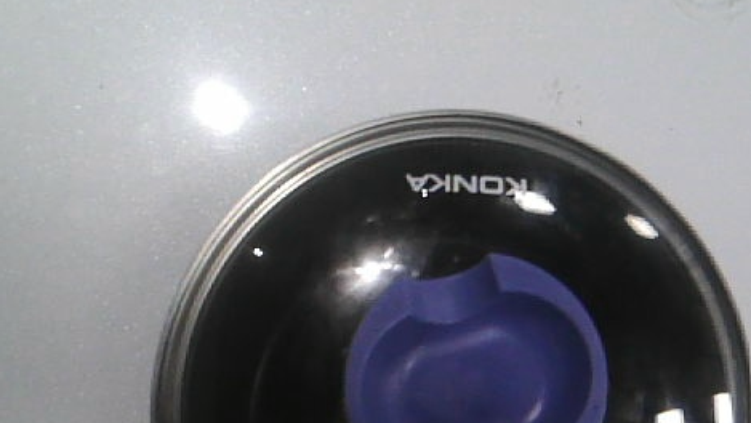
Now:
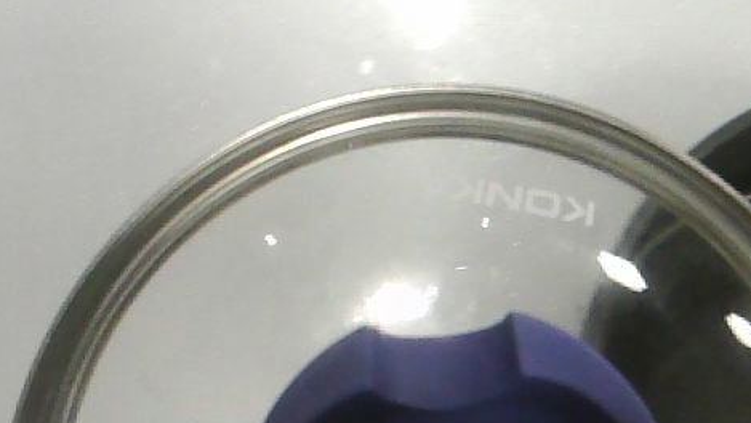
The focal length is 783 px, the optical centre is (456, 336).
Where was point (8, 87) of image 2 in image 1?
out of view
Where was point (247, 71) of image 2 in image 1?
out of view
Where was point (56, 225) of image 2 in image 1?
out of view
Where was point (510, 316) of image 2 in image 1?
moved
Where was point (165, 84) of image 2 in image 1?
out of view
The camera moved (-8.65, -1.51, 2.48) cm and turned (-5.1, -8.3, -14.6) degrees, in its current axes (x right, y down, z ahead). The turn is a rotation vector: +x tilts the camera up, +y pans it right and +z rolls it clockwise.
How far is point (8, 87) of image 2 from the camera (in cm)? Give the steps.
Same point in image 1: out of view, so can't triangulate
Estimated depth ≈ 31.3 cm
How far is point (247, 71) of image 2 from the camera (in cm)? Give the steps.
Same point in image 1: out of view, so can't triangulate
Estimated depth ≈ 31.0 cm
